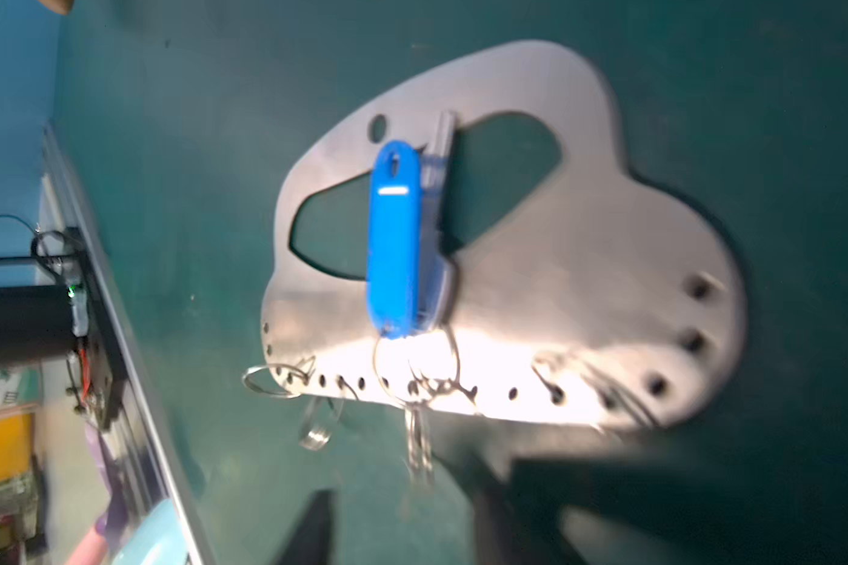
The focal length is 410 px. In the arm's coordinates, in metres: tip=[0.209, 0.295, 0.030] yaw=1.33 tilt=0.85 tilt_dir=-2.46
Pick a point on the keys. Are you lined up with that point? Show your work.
Keys: pixel (394, 243)
Spot straight below the gripper: (448, 473)
Offset right in the image ≈ -0.007 m
Offset up in the image ≈ 0.058 m
Image right, in the arm's axes = (cos(yaw), sin(yaw)) = (cos(1.33), sin(1.33)) = (0.238, 0.971)
Image up, in the arm's axes = (-sin(yaw), cos(yaw)) = (-0.971, 0.238)
Move = offset right * image right + offset up * image up = -0.007 * (0.238, 0.971) + 0.058 * (-0.971, 0.238) = (-0.058, 0.007) m
Goal = tip + move = (0.209, 0.295) + (-0.058, 0.007) = (0.151, 0.302) m
Length of the move = sqrt((-0.058)^2 + 0.007^2) = 0.058 m
Lined up (within 0.02 m)? 0.058 >= 0.02, so no
